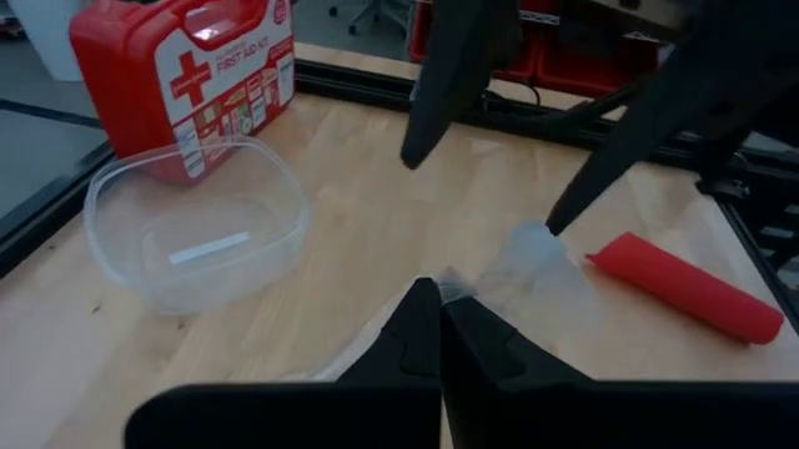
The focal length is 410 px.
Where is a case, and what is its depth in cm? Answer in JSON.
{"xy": [187, 70], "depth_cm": 37.5}
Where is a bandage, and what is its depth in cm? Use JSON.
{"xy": [687, 288], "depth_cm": 37.6}
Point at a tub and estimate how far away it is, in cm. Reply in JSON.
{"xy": [194, 238], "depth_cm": 38.9}
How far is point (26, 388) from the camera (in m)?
0.276
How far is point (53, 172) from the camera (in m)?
1.582
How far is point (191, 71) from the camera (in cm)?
37.9
